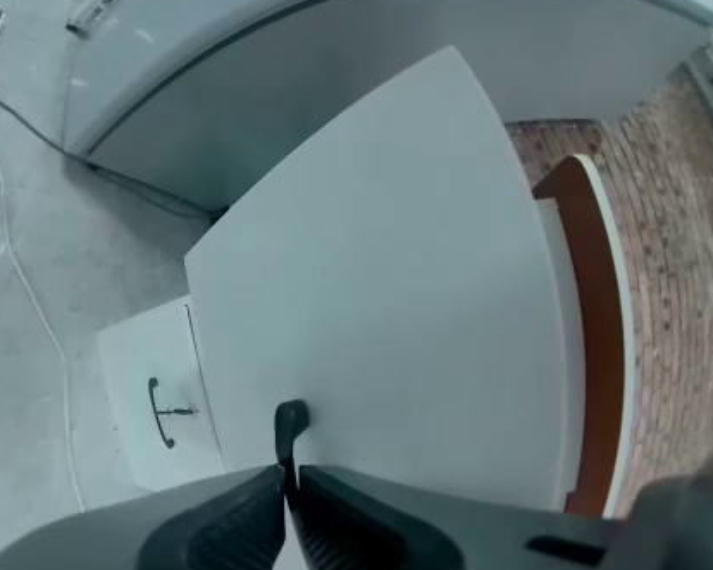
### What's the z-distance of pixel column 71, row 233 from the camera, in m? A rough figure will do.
0.32 m.

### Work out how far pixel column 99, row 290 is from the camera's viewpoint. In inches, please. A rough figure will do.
Depth: 14 in.

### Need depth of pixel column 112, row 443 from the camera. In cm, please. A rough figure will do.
I'd estimate 28 cm.

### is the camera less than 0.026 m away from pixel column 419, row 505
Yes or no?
No.

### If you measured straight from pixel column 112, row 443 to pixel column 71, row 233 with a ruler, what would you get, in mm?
Roughly 433 mm in a straight line.

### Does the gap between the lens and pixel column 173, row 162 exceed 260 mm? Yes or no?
Yes.

